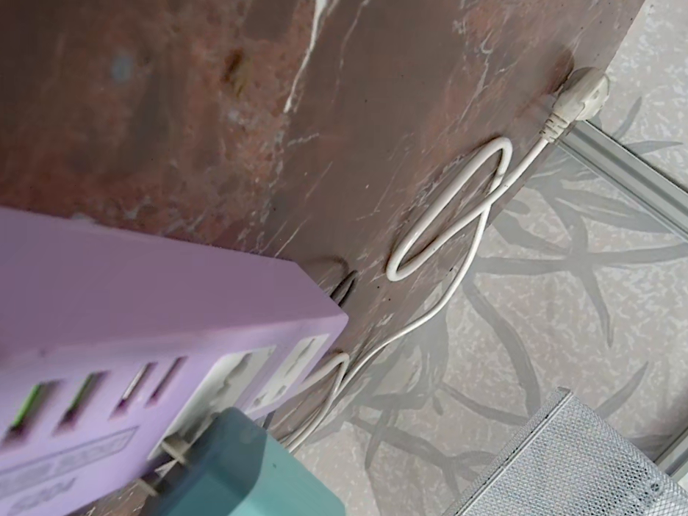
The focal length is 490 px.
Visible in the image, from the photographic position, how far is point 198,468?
0.359 ft

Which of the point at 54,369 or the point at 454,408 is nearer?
the point at 54,369

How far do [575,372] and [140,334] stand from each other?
75.2 cm

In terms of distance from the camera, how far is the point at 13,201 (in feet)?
0.258

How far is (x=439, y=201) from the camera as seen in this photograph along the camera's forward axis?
31.2cm

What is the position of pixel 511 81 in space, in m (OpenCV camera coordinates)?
(0.089, -0.087, 0.295)

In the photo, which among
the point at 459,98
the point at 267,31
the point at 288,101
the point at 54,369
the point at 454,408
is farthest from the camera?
the point at 454,408

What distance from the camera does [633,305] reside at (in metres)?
0.725

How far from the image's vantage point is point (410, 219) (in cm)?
31.2

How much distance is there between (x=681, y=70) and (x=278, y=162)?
57.4 cm

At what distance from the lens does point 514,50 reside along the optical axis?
259mm

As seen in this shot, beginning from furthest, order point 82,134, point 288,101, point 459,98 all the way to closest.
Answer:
point 459,98
point 288,101
point 82,134

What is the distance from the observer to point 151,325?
81mm

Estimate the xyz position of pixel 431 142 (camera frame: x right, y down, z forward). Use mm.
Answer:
(40, -49, 248)

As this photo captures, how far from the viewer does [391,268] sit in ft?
1.111

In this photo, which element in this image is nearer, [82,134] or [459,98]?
[82,134]

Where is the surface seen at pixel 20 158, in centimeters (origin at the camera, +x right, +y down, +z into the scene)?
(-5.1, -1.5, 7.6)

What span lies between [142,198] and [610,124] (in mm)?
746

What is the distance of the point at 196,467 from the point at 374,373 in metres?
0.681

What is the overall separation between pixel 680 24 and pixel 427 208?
0.367 m

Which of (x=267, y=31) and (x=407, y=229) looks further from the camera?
(x=407, y=229)

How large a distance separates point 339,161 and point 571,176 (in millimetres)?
682

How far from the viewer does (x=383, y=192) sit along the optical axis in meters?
0.234
